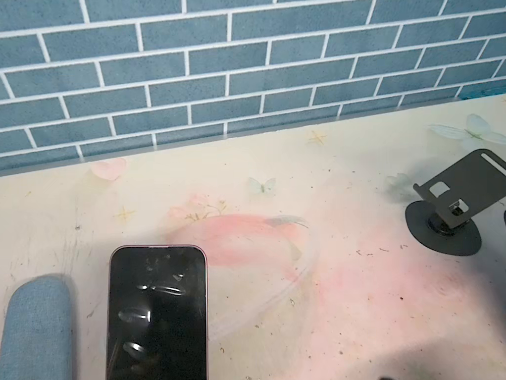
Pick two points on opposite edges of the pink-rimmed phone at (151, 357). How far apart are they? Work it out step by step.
Actual size ≈ 6.9 cm
Edge pixels: (107, 357), (207, 358)
Apparent size = √((207 - 107)² + (358 - 357)²) = 100 px
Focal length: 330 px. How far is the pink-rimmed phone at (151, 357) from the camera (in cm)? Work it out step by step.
Depth = focal length · actual size / apparent size = 330 · 6.9 / 100 = 22.8 cm
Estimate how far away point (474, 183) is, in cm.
35.2
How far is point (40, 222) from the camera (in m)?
0.440
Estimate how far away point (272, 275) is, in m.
0.380
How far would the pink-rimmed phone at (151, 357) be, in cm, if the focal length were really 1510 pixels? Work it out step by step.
Depth = focal length · actual size / apparent size = 1510 · 6.9 / 100 = 104.2 cm
